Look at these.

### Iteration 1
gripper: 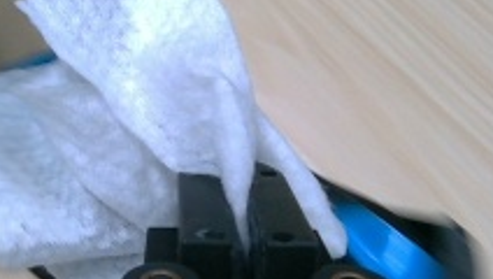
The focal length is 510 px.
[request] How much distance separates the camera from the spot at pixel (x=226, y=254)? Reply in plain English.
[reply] The distance between the camera and the spot at pixel (x=226, y=254) comes out to 73 mm.
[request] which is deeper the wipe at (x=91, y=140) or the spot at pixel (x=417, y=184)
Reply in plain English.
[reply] Of the wipe at (x=91, y=140) and the spot at pixel (x=417, y=184), the camera is farther from the spot at pixel (x=417, y=184).
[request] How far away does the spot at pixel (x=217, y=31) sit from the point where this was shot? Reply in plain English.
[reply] Looking through the camera, the spot at pixel (x=217, y=31) is about 104 mm away.
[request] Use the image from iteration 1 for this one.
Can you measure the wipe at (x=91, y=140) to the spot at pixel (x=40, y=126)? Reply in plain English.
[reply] The estimated distance from the spot at pixel (x=40, y=126) to the wipe at (x=91, y=140) is 19 mm.

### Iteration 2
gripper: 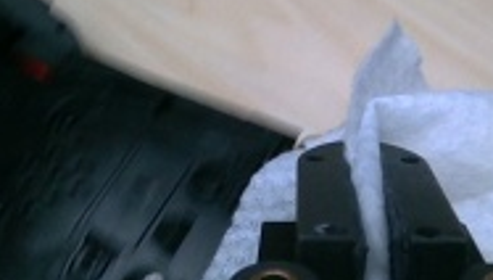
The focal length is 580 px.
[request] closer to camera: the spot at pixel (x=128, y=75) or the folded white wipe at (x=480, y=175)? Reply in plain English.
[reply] In the depth comparison of the spot at pixel (x=128, y=75) and the folded white wipe at (x=480, y=175), the closer one is the folded white wipe at (x=480, y=175).
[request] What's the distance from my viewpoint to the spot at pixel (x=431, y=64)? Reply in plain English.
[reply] In camera coordinates, the spot at pixel (x=431, y=64) has a depth of 190 mm.
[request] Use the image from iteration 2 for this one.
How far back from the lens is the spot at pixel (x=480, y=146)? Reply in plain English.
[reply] Seen from the camera, the spot at pixel (x=480, y=146) lies at a depth of 114 mm.

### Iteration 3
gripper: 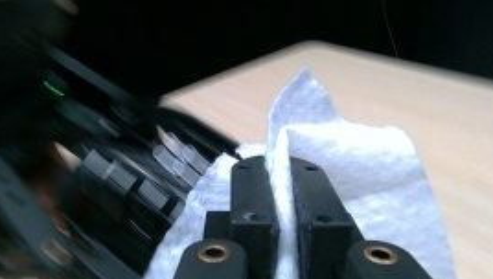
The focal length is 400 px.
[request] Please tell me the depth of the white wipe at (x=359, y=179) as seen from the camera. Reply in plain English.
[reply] From where the picture was taken, the white wipe at (x=359, y=179) is about 137 mm away.
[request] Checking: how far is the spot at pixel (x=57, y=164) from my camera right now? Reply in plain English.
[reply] In camera coordinates, the spot at pixel (x=57, y=164) has a depth of 171 mm.
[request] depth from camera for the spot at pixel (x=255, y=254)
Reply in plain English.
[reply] Looking through the camera, the spot at pixel (x=255, y=254) is about 74 mm away.

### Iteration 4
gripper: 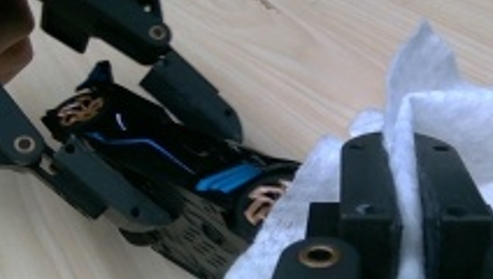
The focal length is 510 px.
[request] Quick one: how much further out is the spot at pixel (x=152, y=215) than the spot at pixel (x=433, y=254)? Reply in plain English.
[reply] The camera's distance to the spot at pixel (x=152, y=215) is greater than its distance to the spot at pixel (x=433, y=254) by 93 mm.

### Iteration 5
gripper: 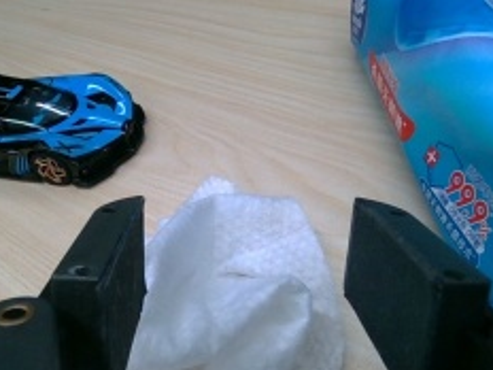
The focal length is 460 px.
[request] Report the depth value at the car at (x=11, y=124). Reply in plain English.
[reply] The car at (x=11, y=124) has a depth from the camera of 228 mm.
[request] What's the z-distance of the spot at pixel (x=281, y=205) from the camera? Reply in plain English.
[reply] The camera sees the spot at pixel (x=281, y=205) at a depth of 181 mm.
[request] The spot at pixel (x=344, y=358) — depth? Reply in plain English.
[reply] The spot at pixel (x=344, y=358) is at a depth of 150 mm.
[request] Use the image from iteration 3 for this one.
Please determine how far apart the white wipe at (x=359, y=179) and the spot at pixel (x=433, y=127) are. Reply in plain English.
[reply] Measured in 3D, the distance from the white wipe at (x=359, y=179) to the spot at pixel (x=433, y=127) is 315 mm.
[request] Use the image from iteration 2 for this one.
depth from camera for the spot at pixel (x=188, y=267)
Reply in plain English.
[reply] The depth of the spot at pixel (x=188, y=267) is 107 mm.
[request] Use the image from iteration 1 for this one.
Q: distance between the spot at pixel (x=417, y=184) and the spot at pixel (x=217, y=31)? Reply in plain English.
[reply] The distance separating the spot at pixel (x=417, y=184) and the spot at pixel (x=217, y=31) is roughly 106 mm.
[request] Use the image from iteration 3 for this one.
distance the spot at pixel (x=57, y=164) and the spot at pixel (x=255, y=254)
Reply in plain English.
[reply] The 3D distance between the spot at pixel (x=57, y=164) and the spot at pixel (x=255, y=254) comes to 129 mm.
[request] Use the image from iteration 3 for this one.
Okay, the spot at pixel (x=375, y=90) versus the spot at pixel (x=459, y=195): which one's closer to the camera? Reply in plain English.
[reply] Looking at the spot at pixel (x=375, y=90) and the spot at pixel (x=459, y=195), the camera sits closer to the spot at pixel (x=459, y=195).
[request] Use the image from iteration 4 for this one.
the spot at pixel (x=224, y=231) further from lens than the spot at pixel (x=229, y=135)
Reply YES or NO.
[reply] NO
